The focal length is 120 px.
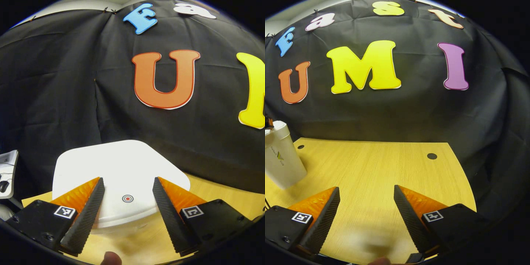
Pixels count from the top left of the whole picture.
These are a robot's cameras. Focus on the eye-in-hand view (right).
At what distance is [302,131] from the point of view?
63.8cm

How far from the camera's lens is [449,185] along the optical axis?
0.393 meters

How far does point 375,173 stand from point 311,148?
0.479 meters

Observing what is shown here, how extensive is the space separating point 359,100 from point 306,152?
48.4 centimetres

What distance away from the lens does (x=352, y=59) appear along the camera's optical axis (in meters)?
0.444

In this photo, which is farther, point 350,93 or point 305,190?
point 350,93

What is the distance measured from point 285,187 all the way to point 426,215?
0.561 m

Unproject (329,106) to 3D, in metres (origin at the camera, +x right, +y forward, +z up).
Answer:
(-0.366, 0.557, 0.169)

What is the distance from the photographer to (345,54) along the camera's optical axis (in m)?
0.428

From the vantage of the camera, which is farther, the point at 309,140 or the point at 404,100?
the point at 309,140

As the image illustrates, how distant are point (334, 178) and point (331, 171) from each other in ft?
0.178

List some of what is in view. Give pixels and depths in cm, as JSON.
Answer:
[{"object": "worktop", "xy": [381, 165], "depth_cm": 51.3}]

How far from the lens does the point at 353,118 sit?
0.599 m

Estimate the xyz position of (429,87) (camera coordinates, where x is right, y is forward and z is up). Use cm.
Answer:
(16.0, 51.2, 23.4)

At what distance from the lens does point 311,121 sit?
1.965 feet

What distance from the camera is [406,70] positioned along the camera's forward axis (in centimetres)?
47.6

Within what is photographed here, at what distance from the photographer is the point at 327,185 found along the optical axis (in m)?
0.364

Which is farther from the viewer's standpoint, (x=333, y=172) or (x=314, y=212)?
(x=333, y=172)
